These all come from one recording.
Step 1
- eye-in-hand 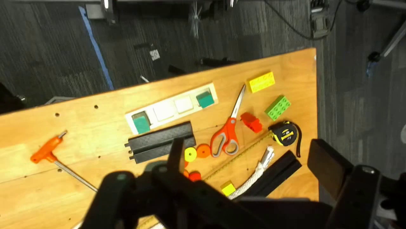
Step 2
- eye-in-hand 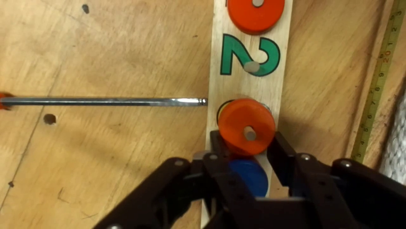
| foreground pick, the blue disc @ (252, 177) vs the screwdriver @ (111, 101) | blue disc |
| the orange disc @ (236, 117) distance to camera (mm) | 151 |
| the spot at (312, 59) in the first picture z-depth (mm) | 602 |
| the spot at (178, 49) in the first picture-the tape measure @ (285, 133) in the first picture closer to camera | tape measure @ (285, 133) in the first picture |
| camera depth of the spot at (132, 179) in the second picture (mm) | 196 |
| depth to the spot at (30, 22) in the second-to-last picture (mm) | 1158 |
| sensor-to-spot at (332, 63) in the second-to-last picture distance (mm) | 1625 |
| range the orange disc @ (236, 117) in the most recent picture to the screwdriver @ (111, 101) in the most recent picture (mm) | 96 |
